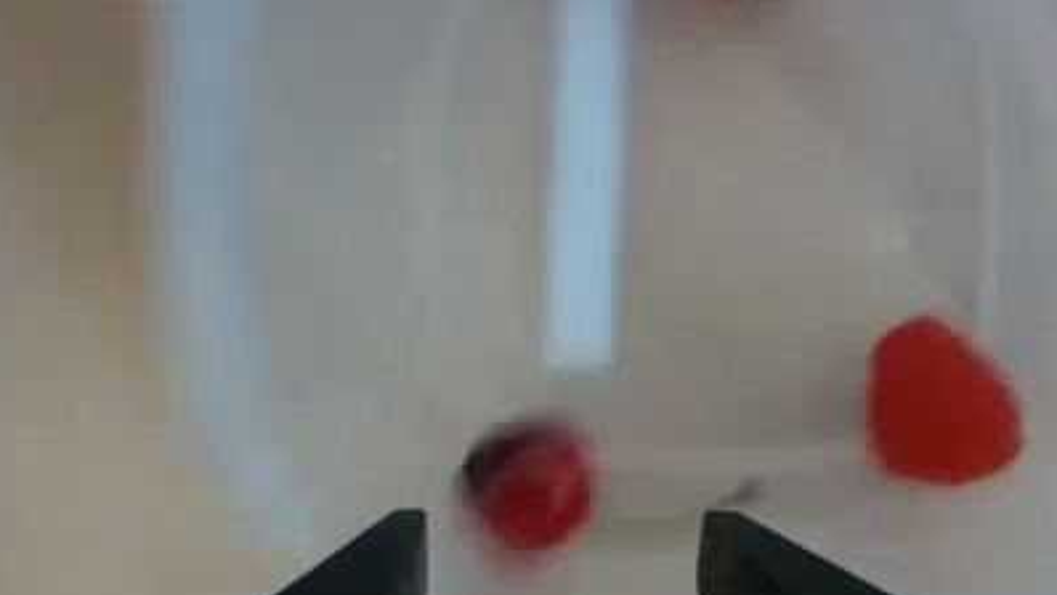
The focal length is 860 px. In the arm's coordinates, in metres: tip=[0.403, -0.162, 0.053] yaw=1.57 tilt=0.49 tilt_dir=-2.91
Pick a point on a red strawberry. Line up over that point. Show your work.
Red strawberry: at (946, 439)
Where the gripper would land: (581, 537)
Error right in the picture ≈ 0.061 m
Error up in the picture ≈ 0.016 m
Picture right, in the arm's axes = (cos(yaw), sin(yaw)) = (cos(1.57), sin(1.57)) = (0.001, 1.000)
Picture up, in the arm's axes = (-sin(yaw), cos(yaw)) = (-1.000, 0.001)
Move = error right · picture right + error up · picture up = 0.061 · (0.001, 1.000) + 0.016 · (-1.000, 0.001) = (-0.016, 0.061) m
New position = tip + move = (0.403, -0.162) + (-0.016, 0.061) = (0.387, -0.101) m
Length of the move = √((-0.016)² + 0.061²) = 0.063 m
Already lined up (within 0.02 m)? 0.063 ≥ 0.02, so no
